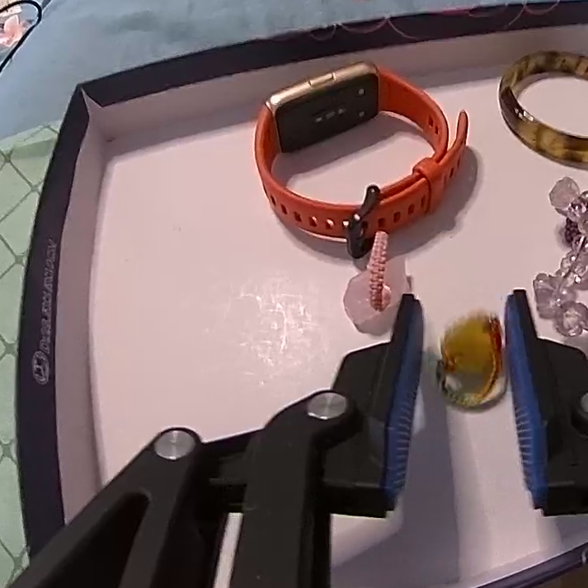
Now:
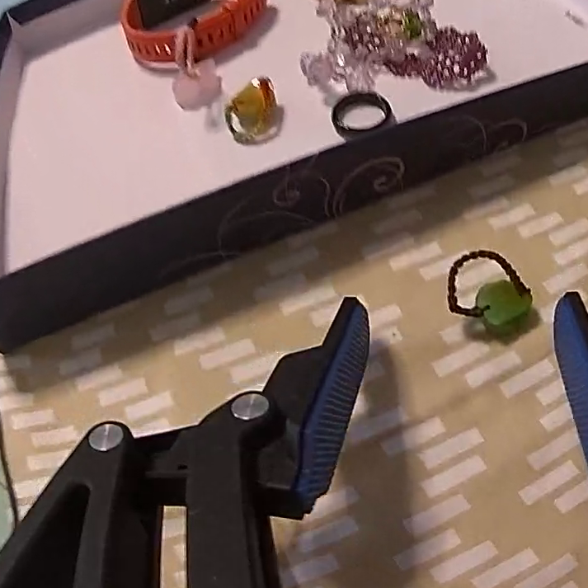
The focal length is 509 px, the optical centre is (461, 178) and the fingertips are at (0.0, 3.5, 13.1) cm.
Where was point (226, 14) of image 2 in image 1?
[420, 180]
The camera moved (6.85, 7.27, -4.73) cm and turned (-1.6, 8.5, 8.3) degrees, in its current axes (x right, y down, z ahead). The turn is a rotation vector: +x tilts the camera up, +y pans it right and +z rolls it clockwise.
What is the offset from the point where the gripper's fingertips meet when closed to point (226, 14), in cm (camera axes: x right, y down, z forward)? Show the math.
Match in image 1: (420, 180)
Lens distortion: too large to triangulate
Depth ≈ 19.6 cm
Right of the camera ≈ -10.2 cm
Down from the camera ≈ -7.1 cm
From the fingertips = (right, down, depth) − fingertips = (-10.2, -7.1, 19.6) − (0.0, 3.5, 13.1) = (-10.2, -10.6, 6.5) cm
Between the fingers? no
